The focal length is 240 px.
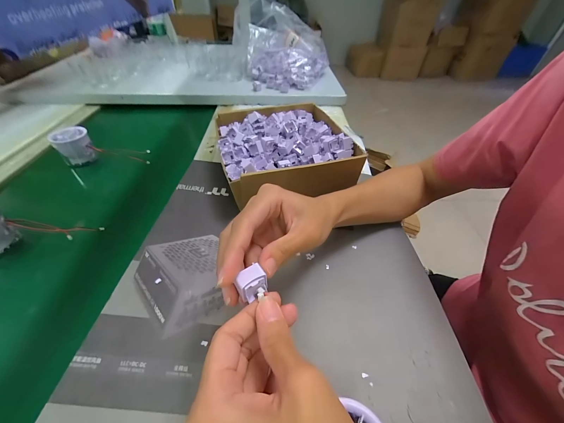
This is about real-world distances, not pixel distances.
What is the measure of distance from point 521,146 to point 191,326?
0.39 meters

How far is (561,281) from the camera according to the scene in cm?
21.4

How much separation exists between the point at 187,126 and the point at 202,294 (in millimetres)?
591

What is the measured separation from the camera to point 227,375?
0.12 metres

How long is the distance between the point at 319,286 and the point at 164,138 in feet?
2.27

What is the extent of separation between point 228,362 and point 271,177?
23.5 centimetres

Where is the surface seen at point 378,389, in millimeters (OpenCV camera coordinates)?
(86, 158, 209)

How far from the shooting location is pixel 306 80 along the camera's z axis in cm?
66.7

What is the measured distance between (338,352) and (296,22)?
2.788 feet

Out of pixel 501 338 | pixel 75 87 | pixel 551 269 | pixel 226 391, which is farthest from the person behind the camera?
pixel 75 87

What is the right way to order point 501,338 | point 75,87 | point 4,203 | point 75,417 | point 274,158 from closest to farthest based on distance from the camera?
point 75,417 → point 501,338 → point 274,158 → point 75,87 → point 4,203

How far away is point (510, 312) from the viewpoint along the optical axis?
0.836ft

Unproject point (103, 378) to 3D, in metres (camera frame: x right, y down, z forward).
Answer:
(-0.154, 0.144, 0.204)

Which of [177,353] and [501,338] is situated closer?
[177,353]

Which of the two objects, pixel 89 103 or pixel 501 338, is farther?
pixel 89 103

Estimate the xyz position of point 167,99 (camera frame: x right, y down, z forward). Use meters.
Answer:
(-0.298, -0.292, 0.615)

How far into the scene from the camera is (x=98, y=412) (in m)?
0.19

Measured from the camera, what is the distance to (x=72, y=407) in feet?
0.62

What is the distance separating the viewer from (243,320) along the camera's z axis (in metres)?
0.15

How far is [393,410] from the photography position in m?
0.20

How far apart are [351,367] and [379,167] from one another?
2.745ft

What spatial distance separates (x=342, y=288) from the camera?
279 millimetres

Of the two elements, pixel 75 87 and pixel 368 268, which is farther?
pixel 75 87
